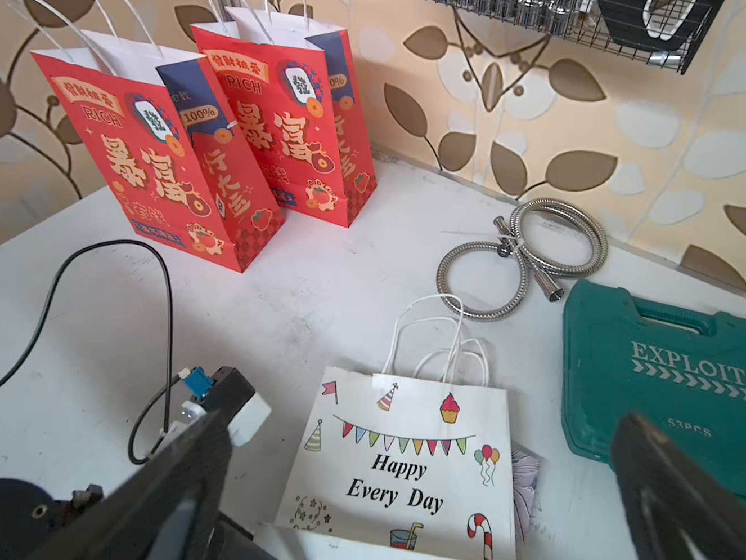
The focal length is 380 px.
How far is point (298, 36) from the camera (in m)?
0.496
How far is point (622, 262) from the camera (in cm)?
58.7
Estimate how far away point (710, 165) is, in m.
0.524
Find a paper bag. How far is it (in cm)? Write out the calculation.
Pixel: (398, 454)
Edges: (298, 451), (513, 479)
Apparent size = √((513 − 298)² + (479 − 451)²) = 217 px
Real size ≈ 21.6 cm
Depth = focal length × real size ÷ apparent size = 380 × 21.6 ÷ 217 = 37.8 cm
